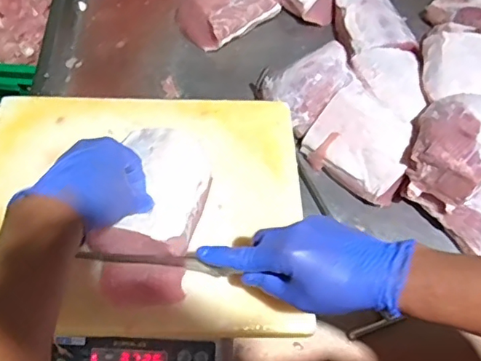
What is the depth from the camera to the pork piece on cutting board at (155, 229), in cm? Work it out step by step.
Edge pixels: (169, 129), (125, 305)
Physical size parallel to the image plane ~ 19.2 cm
Size in pixels = sqrt((169 - 125)**2 + (305 - 129)**2) = 181 px
Focal length ~ 530 px
Depth = focal length * physical size / size in pixels = 530 * 19.2 / 181 = 56.2 cm
